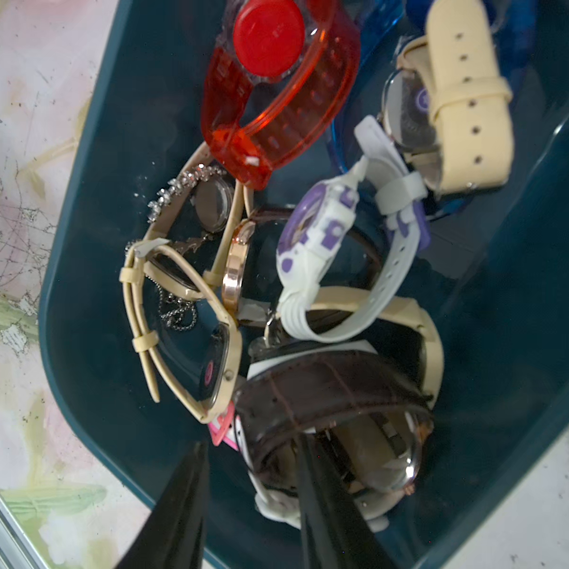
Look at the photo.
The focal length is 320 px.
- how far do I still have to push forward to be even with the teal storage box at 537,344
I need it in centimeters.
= 0.9
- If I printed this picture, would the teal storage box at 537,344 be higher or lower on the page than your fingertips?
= higher
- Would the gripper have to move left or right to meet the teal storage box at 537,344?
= right
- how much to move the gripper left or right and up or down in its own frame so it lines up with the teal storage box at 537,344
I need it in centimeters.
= 7.9 to the right, then 3.3 up
